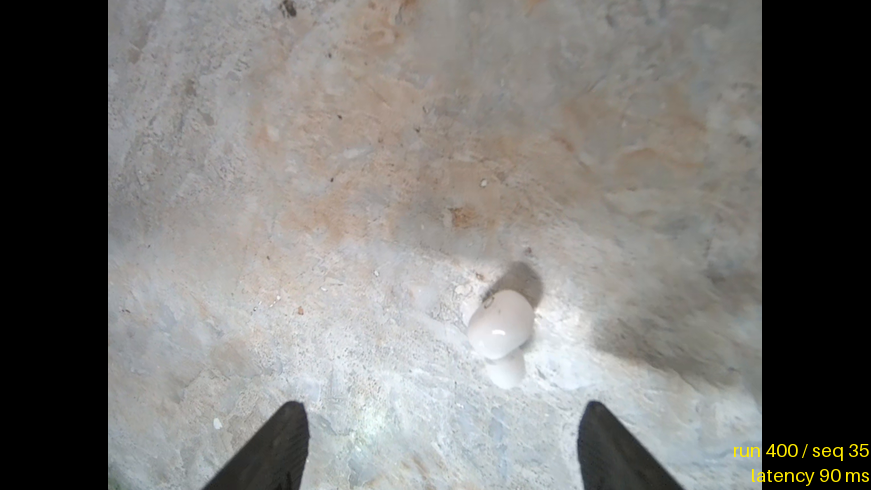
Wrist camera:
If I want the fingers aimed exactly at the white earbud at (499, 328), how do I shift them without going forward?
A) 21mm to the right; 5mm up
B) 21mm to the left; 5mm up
A)
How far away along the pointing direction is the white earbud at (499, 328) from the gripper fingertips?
25mm
